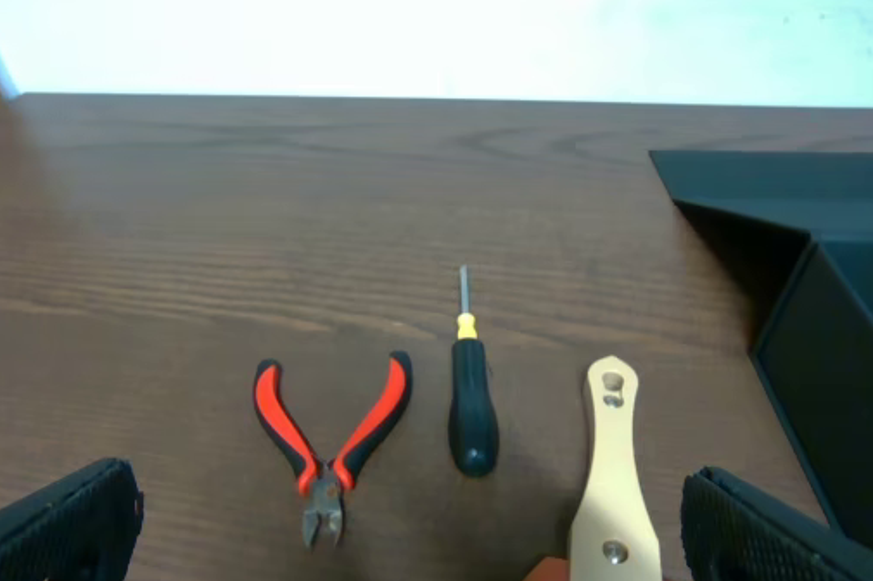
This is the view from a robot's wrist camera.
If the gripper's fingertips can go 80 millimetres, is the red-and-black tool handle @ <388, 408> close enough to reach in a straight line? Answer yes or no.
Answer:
No.
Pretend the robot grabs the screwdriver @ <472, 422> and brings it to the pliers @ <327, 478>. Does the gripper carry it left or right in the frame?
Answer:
Left.
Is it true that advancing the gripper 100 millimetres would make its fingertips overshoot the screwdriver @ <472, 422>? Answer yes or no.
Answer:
No.
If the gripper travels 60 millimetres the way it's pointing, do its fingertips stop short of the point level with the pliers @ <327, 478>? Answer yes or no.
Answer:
Yes.
